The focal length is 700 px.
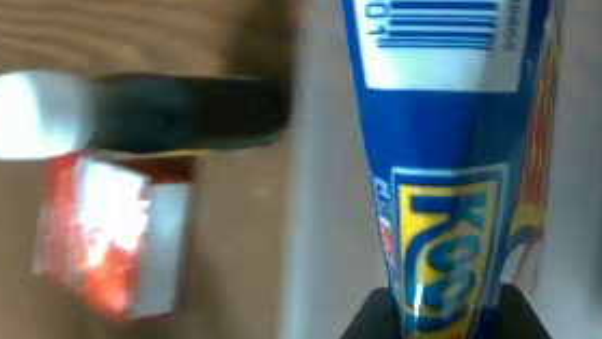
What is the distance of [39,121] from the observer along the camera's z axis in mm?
253

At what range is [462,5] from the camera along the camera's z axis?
65 millimetres

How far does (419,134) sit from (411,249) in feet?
0.039

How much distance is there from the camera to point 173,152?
289 millimetres

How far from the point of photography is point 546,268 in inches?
9.43

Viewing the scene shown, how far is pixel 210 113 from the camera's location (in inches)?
11.52

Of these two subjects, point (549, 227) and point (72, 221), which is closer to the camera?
point (549, 227)

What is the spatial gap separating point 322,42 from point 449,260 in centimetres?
24.8

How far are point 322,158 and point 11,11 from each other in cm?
29.3

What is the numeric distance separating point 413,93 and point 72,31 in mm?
418

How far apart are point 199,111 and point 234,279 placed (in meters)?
0.101

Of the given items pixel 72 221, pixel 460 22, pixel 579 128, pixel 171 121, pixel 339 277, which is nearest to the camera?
pixel 460 22

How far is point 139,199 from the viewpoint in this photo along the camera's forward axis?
1.155 ft

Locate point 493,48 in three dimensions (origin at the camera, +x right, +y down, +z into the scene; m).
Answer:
(0.018, -0.012, 0.065)

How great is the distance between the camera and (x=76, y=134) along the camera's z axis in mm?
262

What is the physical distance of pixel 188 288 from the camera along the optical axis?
380mm

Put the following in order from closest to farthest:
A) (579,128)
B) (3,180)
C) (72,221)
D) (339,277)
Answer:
(579,128) < (339,277) < (72,221) < (3,180)

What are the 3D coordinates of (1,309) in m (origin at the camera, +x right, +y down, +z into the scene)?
(-0.190, 0.089, 0.517)

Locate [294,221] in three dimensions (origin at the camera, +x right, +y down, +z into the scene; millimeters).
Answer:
(-1, 23, 326)

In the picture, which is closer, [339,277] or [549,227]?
[549,227]

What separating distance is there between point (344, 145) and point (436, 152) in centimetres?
23.6

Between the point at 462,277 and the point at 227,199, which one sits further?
the point at 227,199

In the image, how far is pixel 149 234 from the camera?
0.359 meters
